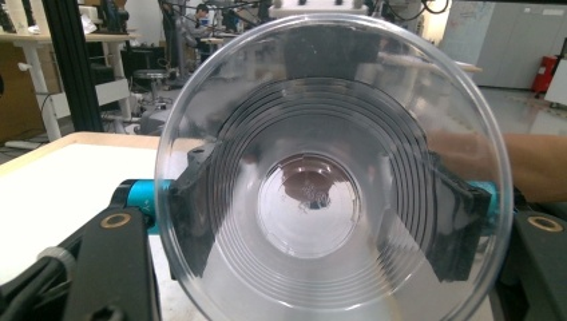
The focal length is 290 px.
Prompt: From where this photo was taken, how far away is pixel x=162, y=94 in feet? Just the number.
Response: 10.9

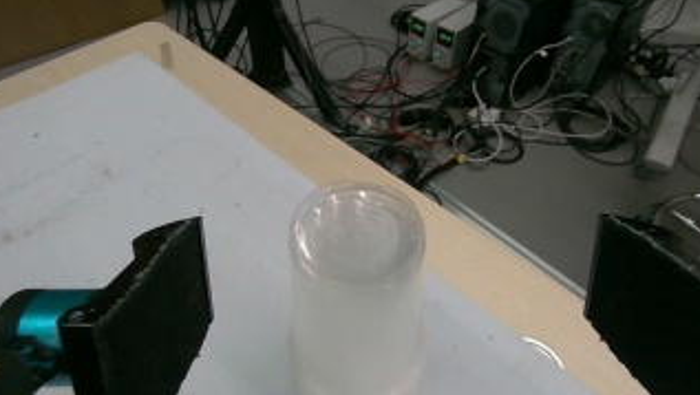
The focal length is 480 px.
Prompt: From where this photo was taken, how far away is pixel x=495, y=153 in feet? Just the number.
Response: 4.7

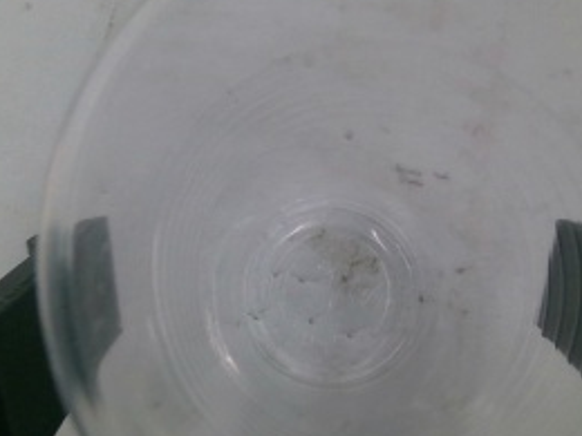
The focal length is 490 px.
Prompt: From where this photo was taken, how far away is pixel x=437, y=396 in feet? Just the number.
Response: 0.4

